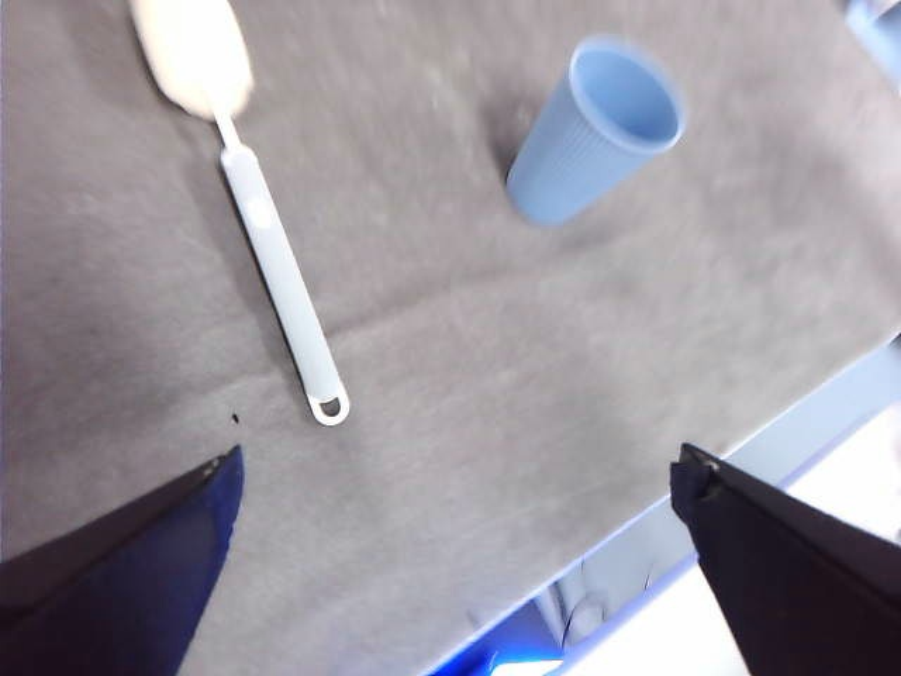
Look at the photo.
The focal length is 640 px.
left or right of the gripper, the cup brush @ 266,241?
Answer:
left
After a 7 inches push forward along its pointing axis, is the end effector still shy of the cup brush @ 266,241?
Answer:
yes
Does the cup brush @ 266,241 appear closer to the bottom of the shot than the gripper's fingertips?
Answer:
no
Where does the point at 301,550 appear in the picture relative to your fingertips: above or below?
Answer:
below
